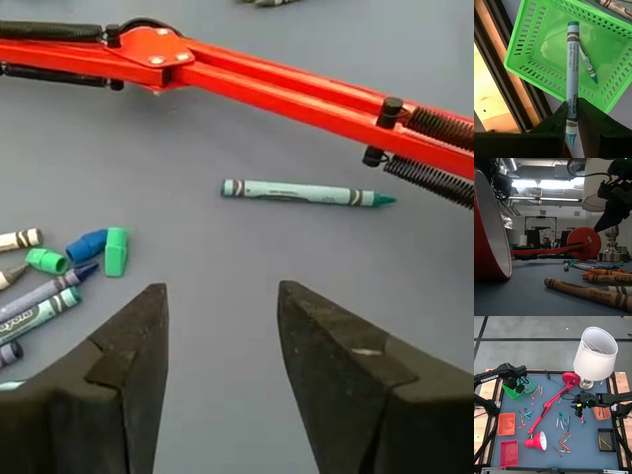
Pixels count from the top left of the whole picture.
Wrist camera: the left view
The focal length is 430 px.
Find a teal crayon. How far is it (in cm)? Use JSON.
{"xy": [307, 194], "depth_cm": 22.4}
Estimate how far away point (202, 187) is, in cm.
23.5
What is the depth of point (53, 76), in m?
0.253
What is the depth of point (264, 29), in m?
0.284
